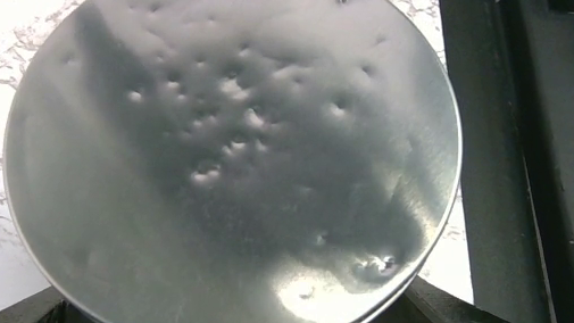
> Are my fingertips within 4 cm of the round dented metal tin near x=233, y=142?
Nope.
